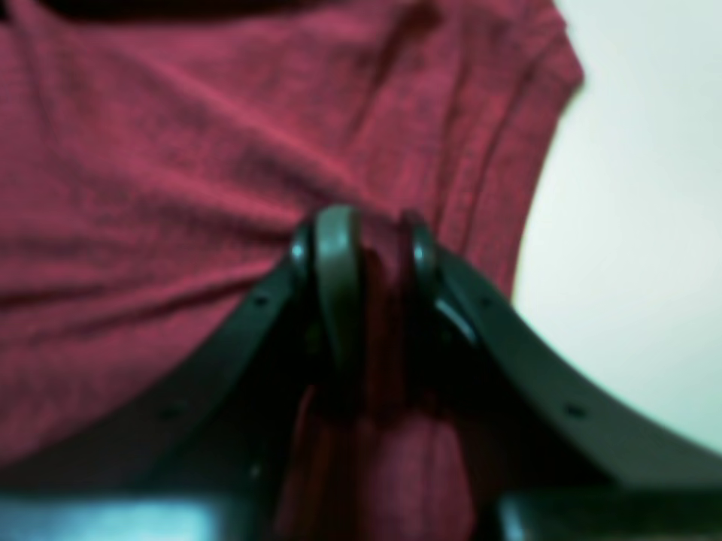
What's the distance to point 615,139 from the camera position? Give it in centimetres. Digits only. 12.5
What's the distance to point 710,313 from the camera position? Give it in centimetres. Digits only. 11.3
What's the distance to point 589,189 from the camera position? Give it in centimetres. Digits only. 11.9
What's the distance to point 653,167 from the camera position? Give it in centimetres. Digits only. 12.4
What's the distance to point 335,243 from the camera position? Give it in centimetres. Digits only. 8.8
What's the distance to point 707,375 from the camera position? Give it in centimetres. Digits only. 10.8
